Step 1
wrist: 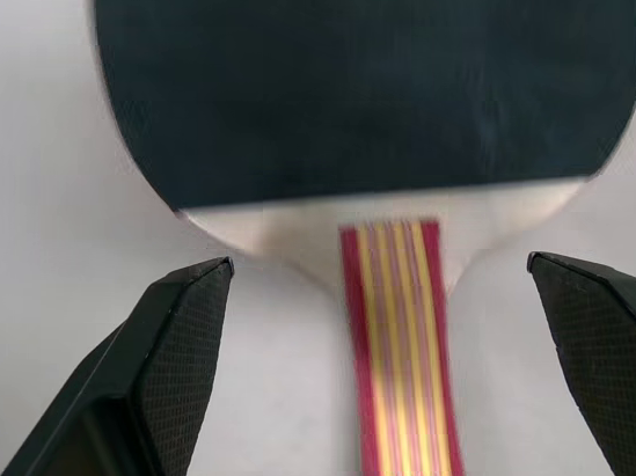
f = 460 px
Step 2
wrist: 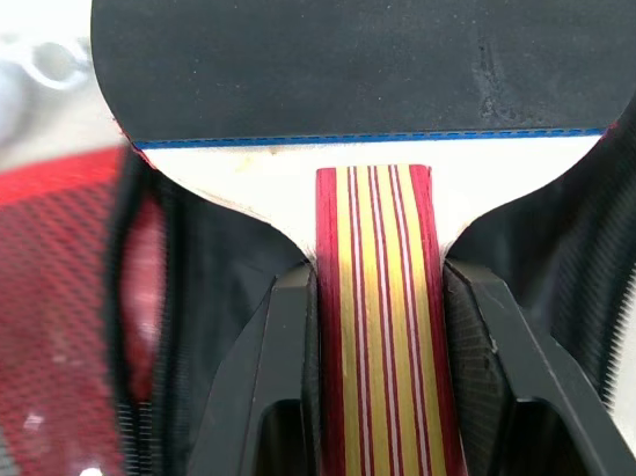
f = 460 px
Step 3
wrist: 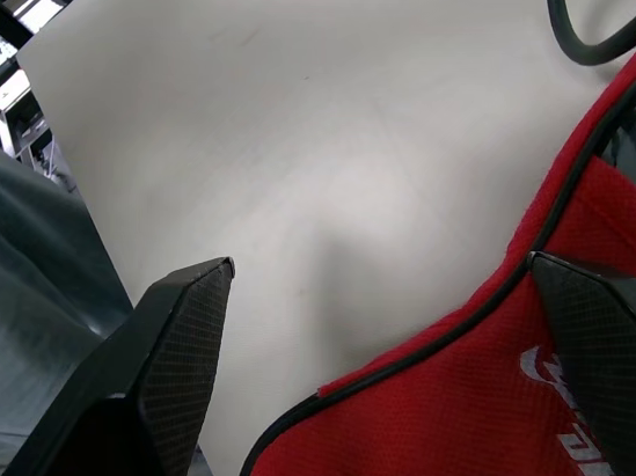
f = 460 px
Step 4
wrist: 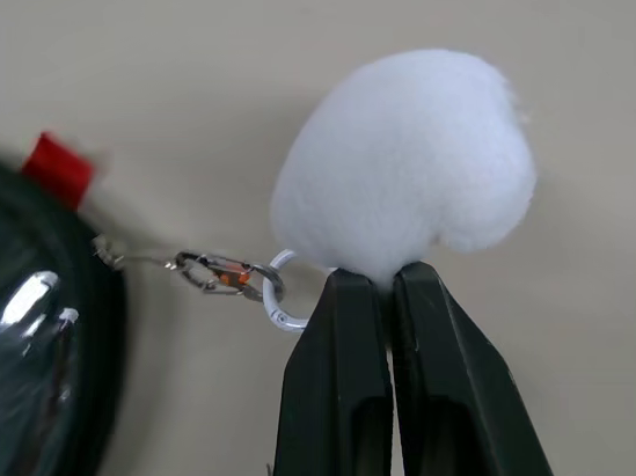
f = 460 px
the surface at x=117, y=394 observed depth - 15 cm
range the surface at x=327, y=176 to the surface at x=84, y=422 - 11 cm
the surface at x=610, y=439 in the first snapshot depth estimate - 7 cm
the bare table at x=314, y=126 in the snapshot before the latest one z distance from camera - 19 cm
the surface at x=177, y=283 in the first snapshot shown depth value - 8 cm
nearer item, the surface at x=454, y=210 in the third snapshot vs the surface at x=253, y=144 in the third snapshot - The surface at x=454, y=210 in the third snapshot
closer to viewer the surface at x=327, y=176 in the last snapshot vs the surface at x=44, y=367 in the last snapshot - The surface at x=327, y=176 in the last snapshot
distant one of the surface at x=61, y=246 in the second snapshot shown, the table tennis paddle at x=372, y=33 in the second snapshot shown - The surface at x=61, y=246 in the second snapshot shown
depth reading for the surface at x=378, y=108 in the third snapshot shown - 18 cm
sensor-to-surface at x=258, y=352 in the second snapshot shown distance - 7 cm
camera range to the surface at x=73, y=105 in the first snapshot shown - 14 cm
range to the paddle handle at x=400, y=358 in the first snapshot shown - 12 cm
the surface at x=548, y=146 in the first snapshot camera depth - 15 cm
